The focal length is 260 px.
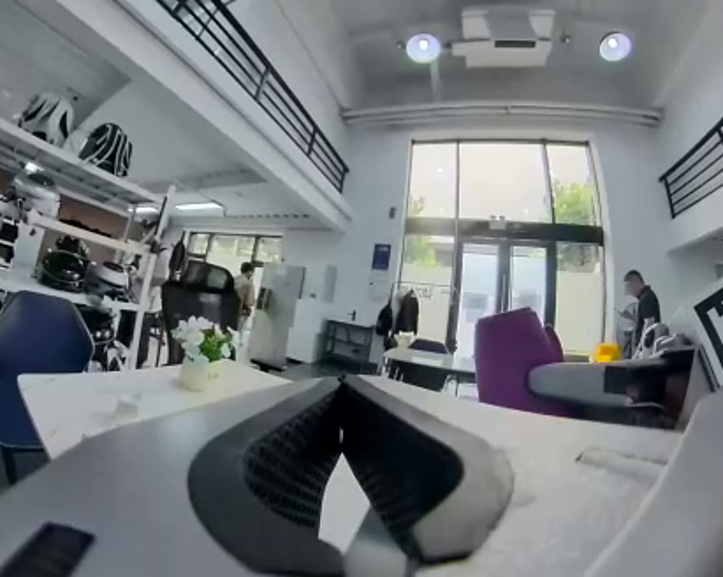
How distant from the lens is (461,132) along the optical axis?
4.30 m

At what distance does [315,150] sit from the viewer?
3.71m

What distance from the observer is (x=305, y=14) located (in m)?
2.65

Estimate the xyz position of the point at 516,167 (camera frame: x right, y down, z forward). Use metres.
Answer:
(2.866, -2.088, 4.183)

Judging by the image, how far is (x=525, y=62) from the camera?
2962 millimetres

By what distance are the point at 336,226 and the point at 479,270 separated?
250.0cm

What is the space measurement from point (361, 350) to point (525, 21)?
18.201 ft

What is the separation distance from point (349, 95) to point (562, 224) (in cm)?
450.7

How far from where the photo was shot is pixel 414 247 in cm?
453.7

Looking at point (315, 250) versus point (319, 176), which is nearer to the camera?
point (319, 176)

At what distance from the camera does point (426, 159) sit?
4.65 meters

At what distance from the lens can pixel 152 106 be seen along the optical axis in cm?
172.1

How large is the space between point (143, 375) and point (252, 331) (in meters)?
4.16

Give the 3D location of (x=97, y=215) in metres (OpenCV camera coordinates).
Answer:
(-5.419, -1.284, 3.864)

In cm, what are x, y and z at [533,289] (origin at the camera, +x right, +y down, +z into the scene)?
(278.9, 8.9, 398.6)

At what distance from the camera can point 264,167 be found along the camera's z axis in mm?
2541

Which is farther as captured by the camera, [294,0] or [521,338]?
[294,0]

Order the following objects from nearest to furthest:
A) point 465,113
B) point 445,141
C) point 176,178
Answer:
point 176,178 → point 465,113 → point 445,141

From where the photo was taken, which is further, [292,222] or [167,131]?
[292,222]

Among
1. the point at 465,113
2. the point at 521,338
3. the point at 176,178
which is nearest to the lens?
the point at 521,338

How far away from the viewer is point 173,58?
1.23 m

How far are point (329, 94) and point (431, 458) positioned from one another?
17.279 ft

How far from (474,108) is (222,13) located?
4.09m
